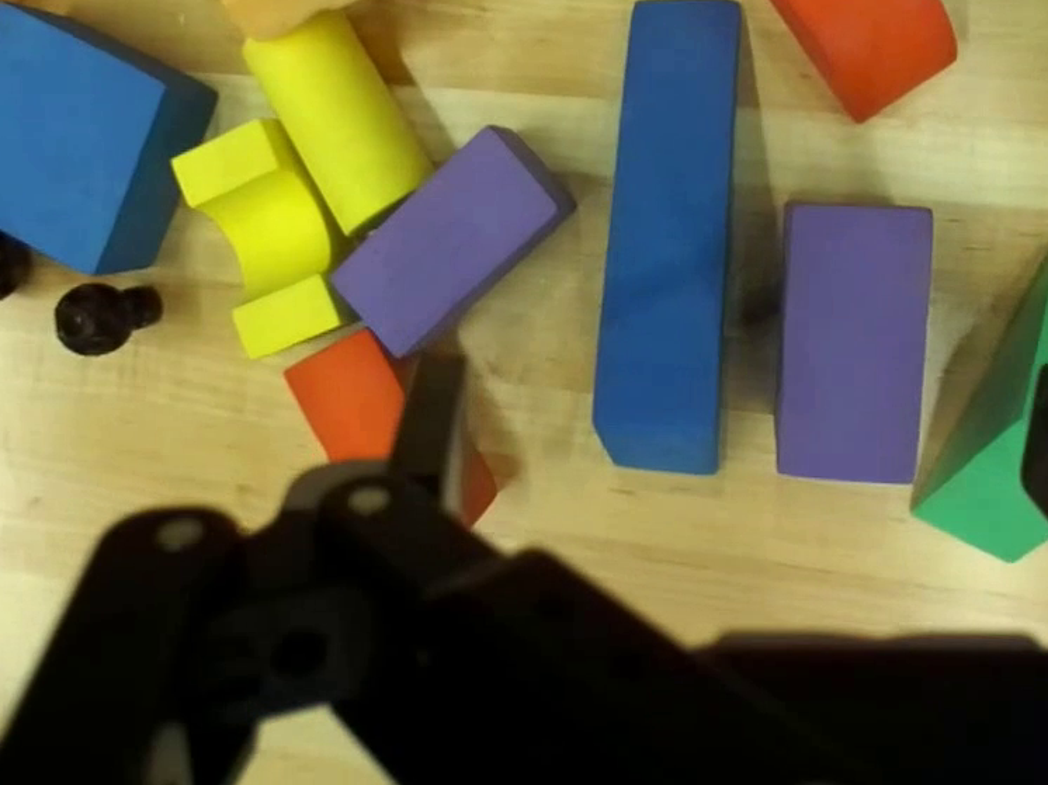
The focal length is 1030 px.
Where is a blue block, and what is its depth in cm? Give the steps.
Pixel: (77, 114)
Edge pixels: (27, 243), (111, 40)
Size in pixels = √((111 − 27)² + (243 − 40)²) = 220 px
True size ≈ 7.9 cm
Distance from the camera = focal length × true size ÷ size in pixels = 1030 × 7.9 ÷ 220 = 37.0 cm
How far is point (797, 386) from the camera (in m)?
0.281
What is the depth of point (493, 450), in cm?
38.3
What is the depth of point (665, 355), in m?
0.306
